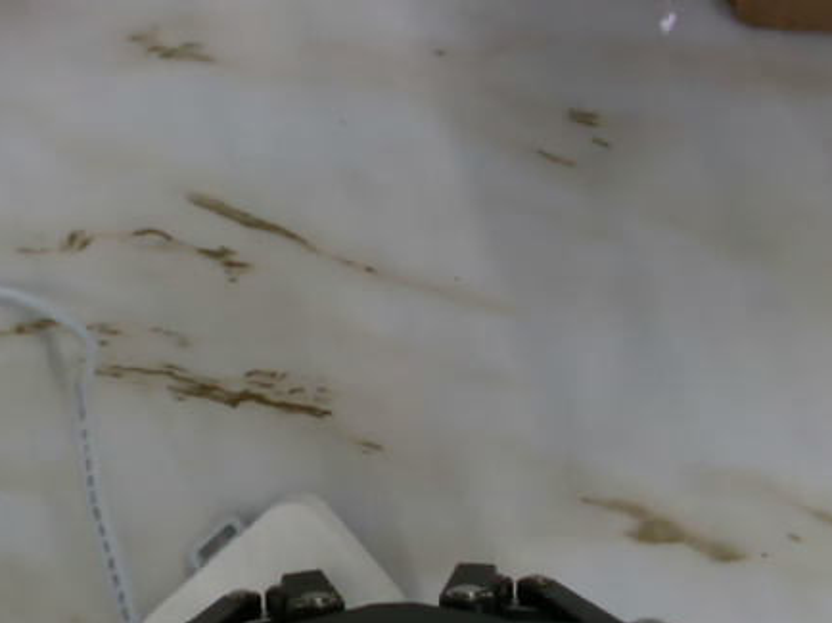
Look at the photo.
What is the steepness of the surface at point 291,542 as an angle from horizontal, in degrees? 7°
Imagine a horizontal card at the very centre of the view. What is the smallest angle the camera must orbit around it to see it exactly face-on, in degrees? 5°
